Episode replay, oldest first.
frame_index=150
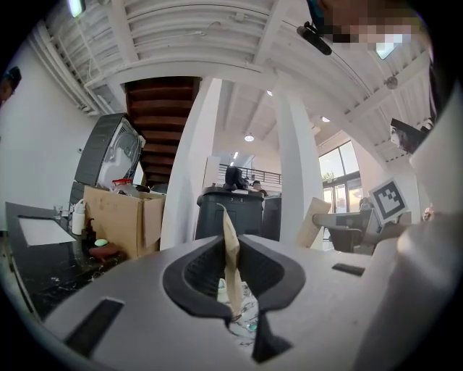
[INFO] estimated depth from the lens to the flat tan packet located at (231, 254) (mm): 92
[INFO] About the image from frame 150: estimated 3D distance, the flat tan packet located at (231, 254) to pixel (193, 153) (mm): 919
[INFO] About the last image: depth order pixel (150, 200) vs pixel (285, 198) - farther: pixel (285, 198)
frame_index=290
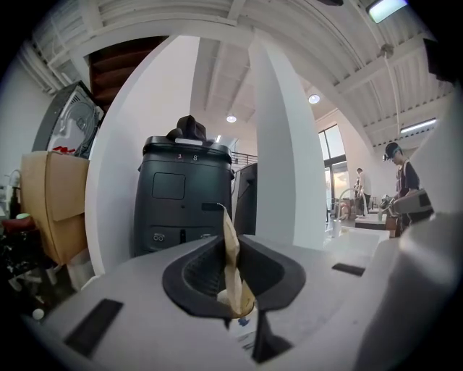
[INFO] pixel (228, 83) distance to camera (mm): 4181
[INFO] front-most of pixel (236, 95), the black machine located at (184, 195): black machine located at (184, 195)
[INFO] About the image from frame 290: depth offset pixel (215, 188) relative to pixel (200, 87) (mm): -3683
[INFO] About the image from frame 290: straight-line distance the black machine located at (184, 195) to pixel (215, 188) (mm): 158
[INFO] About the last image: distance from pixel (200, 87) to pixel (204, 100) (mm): 760
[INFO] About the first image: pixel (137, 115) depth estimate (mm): 1436
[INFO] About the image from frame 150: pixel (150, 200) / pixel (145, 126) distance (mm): 1896
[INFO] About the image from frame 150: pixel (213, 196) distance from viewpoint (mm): 818
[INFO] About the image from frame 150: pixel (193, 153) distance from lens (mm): 891
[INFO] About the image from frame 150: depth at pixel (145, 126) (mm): 1544
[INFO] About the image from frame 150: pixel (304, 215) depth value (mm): 569
